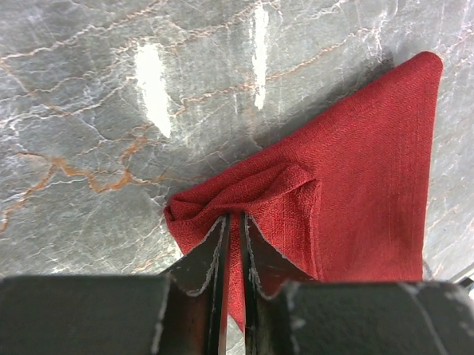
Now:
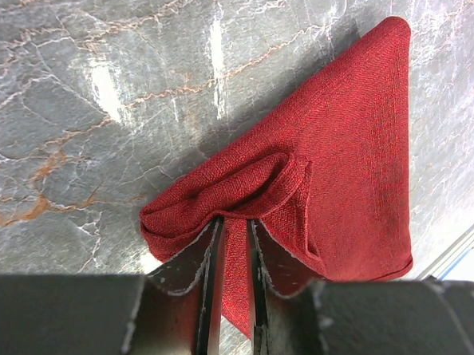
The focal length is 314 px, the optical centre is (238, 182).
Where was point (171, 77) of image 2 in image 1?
[234, 76]
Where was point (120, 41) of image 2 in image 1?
[197, 46]
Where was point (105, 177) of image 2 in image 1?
[175, 158]
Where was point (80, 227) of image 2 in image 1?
[152, 199]
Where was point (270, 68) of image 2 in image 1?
[320, 68]
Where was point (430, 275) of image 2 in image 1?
[467, 277]
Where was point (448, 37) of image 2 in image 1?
out of view
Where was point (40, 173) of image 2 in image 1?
[127, 152]
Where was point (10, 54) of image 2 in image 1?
[116, 58]
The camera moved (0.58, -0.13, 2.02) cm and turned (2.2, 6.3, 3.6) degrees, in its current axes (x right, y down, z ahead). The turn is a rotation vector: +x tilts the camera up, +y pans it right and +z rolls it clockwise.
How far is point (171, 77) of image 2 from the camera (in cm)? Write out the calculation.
Same point in image 1: (234, 76)
Lens distortion: small
Without the rotation = (234, 76) rotated by (-2.2, -6.3, -3.6) degrees = (193, 90)
Parallax in x = 193 − 171 = 22 px
Pixels from centre = 193 − 238 = -45 px
Depth = (focal length × move right − pixels from centre × move ahead) ÷ parallax = (314 × 0.58 − (-45) × 2.02) ÷ 22 = (182.12 − (-90.9)) ÷ 22 = 273.02 ÷ 22 = 12.4 cm
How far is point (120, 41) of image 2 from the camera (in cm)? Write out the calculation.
Same point in image 1: (197, 46)
Lens distortion: small
Without the rotation = (197, 46) rotated by (-2.2, -6.3, -3.6) degrees = (154, 61)
Parallax in x = 154 − 120 = 34 px
Pixels from centre = 154 − 238 = -84 px
Depth = (focal length × move right − pixels from centre × move ahead) ÷ parallax = (314 × 0.58 − (-84) × 2.02) ÷ 34 = (182.12 − (-169.68)) ÷ 34 = 351.8 ÷ 34 = 10.3 cm
